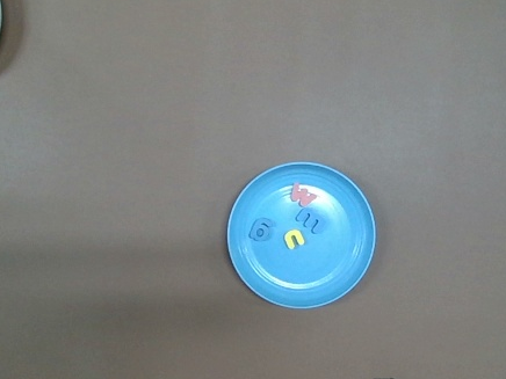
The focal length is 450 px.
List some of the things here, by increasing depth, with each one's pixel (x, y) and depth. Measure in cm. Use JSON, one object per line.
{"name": "red letter", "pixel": [298, 194], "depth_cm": 61.1}
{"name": "blue letter", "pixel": [316, 224], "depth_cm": 61.5}
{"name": "blue plate", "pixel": [301, 234], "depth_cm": 61.6}

